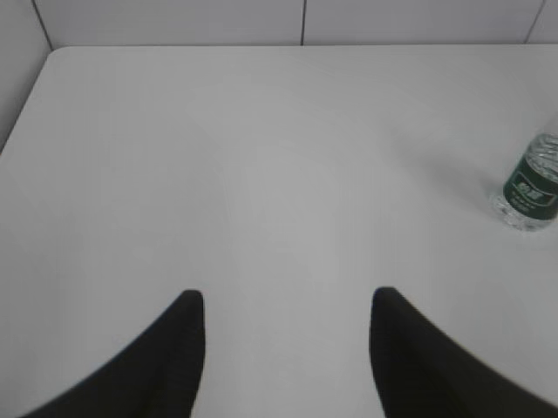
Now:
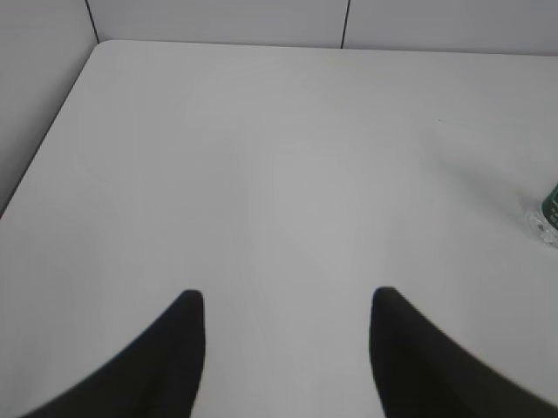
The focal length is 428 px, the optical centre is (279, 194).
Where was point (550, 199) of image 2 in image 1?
[510, 183]
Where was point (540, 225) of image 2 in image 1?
[503, 209]
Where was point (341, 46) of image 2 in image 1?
[301, 43]
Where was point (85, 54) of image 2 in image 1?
[39, 62]
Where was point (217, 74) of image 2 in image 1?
[179, 77]
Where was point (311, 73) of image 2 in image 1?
[274, 72]
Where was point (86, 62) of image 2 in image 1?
[40, 70]
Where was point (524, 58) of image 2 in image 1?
[478, 48]
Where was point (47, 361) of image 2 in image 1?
[20, 384]
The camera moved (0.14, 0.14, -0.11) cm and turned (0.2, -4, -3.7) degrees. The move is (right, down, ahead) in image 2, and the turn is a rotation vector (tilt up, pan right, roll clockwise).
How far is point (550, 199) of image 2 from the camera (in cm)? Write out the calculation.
Match in image 1: (510, 183)
Lens distortion: small
Without the rotation = (510, 183) rotated by (-0.2, 4, 3.7) degrees = (550, 201)
Parallax in y = 201 - 199 = 2 px, too small to triangulate
Estimated depth ~ 44.3 cm
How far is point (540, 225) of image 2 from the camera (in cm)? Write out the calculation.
Match in image 1: (503, 209)
Lens distortion: small
Without the rotation = (503, 209) rotated by (-0.2, 4, 3.7) degrees = (541, 227)
Parallax in y = 227 - 225 = 2 px, too small to triangulate
Estimated depth ~ 46.1 cm
